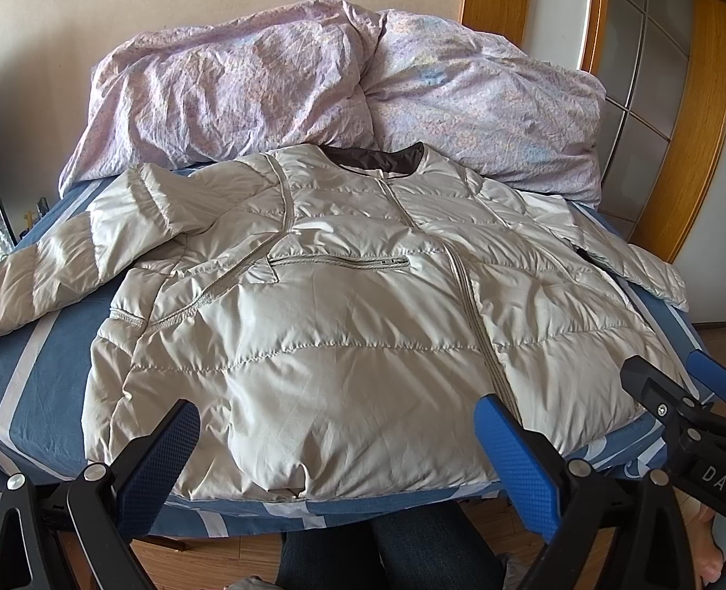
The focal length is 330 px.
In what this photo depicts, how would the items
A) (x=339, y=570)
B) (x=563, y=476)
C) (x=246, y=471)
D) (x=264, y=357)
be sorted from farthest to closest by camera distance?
(x=339, y=570)
(x=264, y=357)
(x=246, y=471)
(x=563, y=476)

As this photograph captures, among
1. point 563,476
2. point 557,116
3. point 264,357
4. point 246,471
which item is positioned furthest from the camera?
point 557,116

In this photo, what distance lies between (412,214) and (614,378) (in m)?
0.306

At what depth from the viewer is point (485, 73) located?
1.646 feet

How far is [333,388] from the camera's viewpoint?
6.91 inches

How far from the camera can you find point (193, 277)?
25.2cm

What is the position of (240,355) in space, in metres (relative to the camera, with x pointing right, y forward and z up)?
(-0.081, 0.207, -0.040)

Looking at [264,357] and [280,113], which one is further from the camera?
[280,113]

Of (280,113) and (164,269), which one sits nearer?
(164,269)

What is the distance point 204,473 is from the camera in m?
0.147

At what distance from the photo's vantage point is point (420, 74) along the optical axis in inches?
20.58

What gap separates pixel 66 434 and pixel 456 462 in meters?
0.277

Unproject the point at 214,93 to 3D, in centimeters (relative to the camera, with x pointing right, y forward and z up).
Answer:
(-25.1, 45.6, 35.6)

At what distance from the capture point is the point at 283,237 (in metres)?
0.293

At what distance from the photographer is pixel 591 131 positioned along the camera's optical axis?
0.571 metres

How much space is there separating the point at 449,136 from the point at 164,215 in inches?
19.58

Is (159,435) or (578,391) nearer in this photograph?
(159,435)

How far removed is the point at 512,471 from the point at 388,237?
249 millimetres

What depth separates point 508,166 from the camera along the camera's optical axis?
1.896ft

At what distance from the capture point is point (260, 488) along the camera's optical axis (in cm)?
14.5

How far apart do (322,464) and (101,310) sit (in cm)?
26.9

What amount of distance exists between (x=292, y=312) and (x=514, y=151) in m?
0.575

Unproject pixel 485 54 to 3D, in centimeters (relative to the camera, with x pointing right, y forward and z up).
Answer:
(25.6, 50.0, 47.9)
